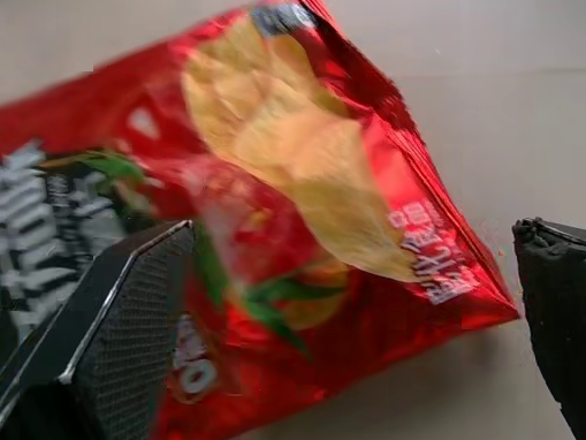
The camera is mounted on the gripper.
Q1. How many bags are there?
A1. One

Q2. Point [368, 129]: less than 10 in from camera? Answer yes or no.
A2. yes

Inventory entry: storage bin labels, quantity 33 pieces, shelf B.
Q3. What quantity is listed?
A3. 33 pieces

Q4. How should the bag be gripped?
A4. Gently, by its sealed edge

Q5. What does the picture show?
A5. A shiny red snack packet with pictures of chips on it lies on a pale surface, between two dark gripper fingers.

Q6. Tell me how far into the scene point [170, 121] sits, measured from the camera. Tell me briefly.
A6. From the lens, point [170, 121] is about 5.5 in away.

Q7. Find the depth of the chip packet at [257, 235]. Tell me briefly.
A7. The z-distance from the camera to the chip packet at [257, 235] is 4.8 in.

